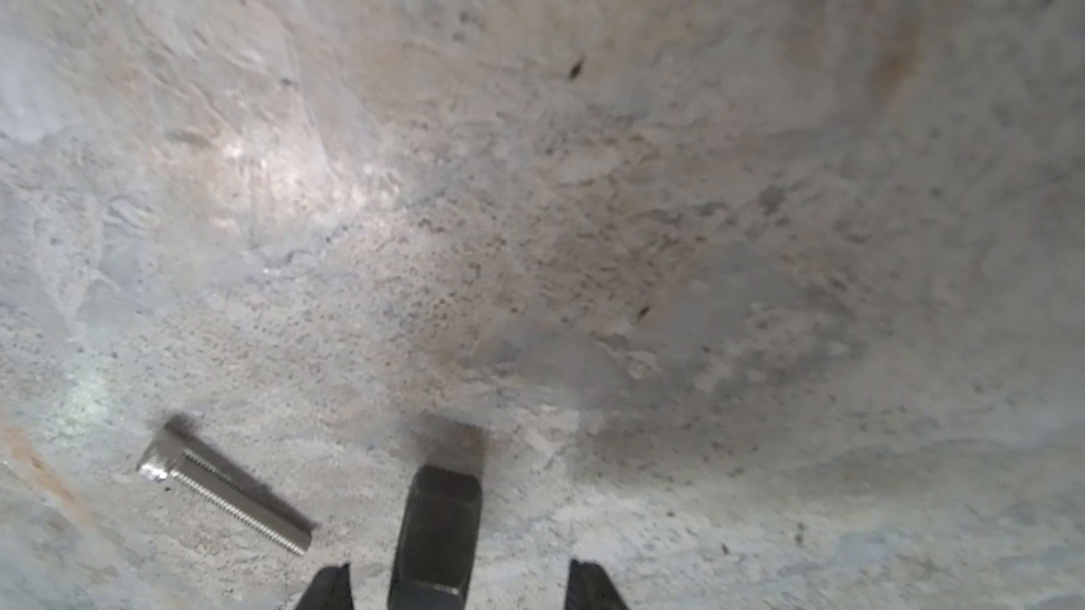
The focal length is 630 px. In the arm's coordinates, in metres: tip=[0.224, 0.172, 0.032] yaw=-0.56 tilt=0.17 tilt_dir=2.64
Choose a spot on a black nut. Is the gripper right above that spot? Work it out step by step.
Black nut: pixel (435, 547)
Going straight down, the gripper lands at: (453, 589)
Error right in the image ≈ -0.004 m
Error up in the image ≈ 0.002 m
Image right, in the arm's axes = (cos(yaw), sin(yaw)) = (cos(-0.56), sin(-0.56)) = (0.847, -0.531)
Image up, in the arm's axes = (-sin(yaw), cos(yaw)) = (0.531, 0.847)
Move = error right * image right + error up * image up = -0.004 * (0.847, -0.531) + 0.002 * (0.531, 0.847) = (-0.002, 0.004) m
New position = tip + move = (0.224, 0.172) + (-0.002, 0.004) = (0.222, 0.176) m
Length of the move = sqrt((-0.002)^2 + 0.004^2) = 0.004 m
Lined up (within 0.02 m)? 0.004 < 0.02, so yes
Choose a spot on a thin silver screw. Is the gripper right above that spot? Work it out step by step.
Thin silver screw: pixel (229, 500)
Going straight down, the gripper lands at: (453, 589)
Error right in the image ≈ -0.044 m
Error up in the image ≈ -0.005 m (measured in the arm's xy plane; from this camera angle, the point appears above the landing spot)
Image right, in the arm's axes = (cos(yaw), sin(yaw)) = (cos(-0.56), sin(-0.56)) = (0.847, -0.531)
Image up, in the arm's axes = (-sin(yaw), cos(yaw)) = (0.531, 0.847)
Move = error right * image right + error up * image up = -0.044 * (0.847, -0.531) + (-0.005) * (0.531, 0.847) = (-0.040, 0.019) m
New position = tip + move = (0.224, 0.172) + (-0.040, 0.019) = (0.184, 0.191) m
Length of the move = sqrt((-0.040)^2 + 0.019^2) = 0.044 m
Lined up (within 0.02 m)? 0.044 >= 0.02, so no
